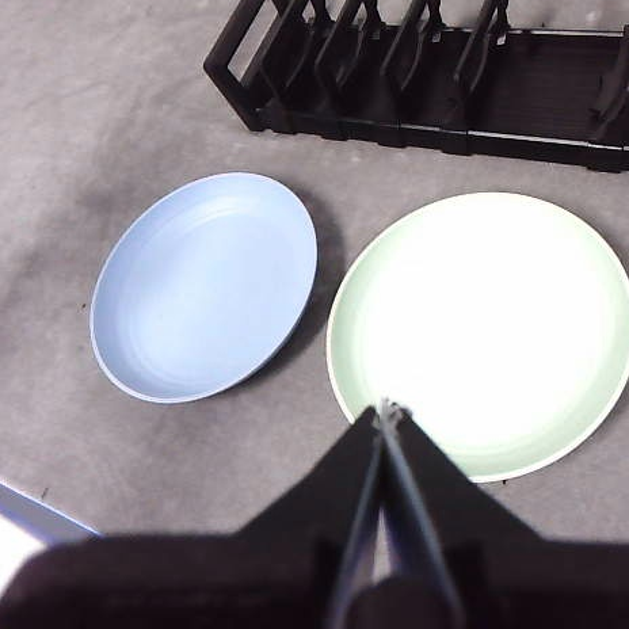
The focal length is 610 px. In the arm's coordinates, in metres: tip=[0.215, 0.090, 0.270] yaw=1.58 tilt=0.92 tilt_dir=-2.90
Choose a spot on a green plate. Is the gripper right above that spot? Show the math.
Green plate: at (485, 327)
Going straight down, the gripper lands at: (514, 561)
Error right in the picture ≈ -0.004 m
Error up in the picture ≈ 0.147 m
Picture right, in the arm's axes = (cos(yaw), sin(yaw)) = (cos(1.58), sin(1.58)) = (-0.009, 1.000)
Picture up, in the arm's axes = (-sin(yaw), cos(yaw)) = (-1.000, -0.009)
Move = error right × picture right + error up × picture up = -0.004 × (-0.009, 1.000) + 0.147 × (-1.000, -0.009) = (-0.147, -0.005) m
Goal = tip + move = (0.215, 0.090) + (-0.147, -0.005) = (0.068, 0.085) m
Length of the move = √((-0.147)² + (-0.005)²) = 0.147 m
Lined up (within 0.02 m)? 0.147 ≥ 0.02, so no
